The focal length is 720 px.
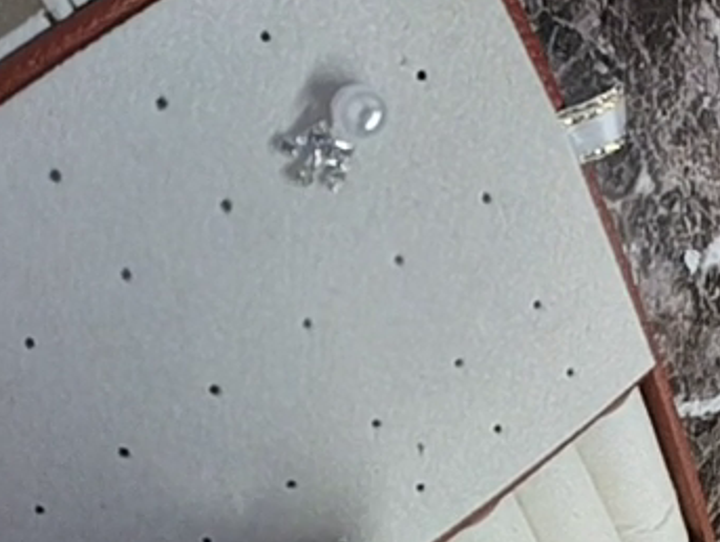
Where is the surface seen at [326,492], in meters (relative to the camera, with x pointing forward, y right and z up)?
(0.099, -0.005, -0.031)

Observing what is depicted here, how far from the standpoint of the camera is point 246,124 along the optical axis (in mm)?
82

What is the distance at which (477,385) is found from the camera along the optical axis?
103mm

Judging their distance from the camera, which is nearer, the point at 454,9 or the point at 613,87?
the point at 454,9

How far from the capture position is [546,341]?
0.105 meters

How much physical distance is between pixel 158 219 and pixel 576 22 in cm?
8.4

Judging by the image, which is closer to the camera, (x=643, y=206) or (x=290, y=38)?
(x=290, y=38)

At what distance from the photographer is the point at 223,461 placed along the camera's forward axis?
92mm

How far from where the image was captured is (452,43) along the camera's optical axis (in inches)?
3.43

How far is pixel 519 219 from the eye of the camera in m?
0.098

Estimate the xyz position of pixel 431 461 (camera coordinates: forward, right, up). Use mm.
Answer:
(104, 11, -28)

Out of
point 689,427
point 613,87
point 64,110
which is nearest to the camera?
point 64,110

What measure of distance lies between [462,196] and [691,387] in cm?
10.0

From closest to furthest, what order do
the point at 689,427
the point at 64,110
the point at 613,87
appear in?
1. the point at 64,110
2. the point at 613,87
3. the point at 689,427

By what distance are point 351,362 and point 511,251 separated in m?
0.027

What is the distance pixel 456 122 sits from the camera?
0.297 feet

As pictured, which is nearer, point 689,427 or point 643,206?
point 643,206

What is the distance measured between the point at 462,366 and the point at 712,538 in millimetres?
89

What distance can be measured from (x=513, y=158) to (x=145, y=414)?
5.8cm

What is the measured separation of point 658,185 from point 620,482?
5.9cm

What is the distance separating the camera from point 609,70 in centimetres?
12.7

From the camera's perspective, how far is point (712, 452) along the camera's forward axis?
0.169m

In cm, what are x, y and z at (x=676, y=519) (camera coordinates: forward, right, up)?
(13.8, 6.8, -5.4)
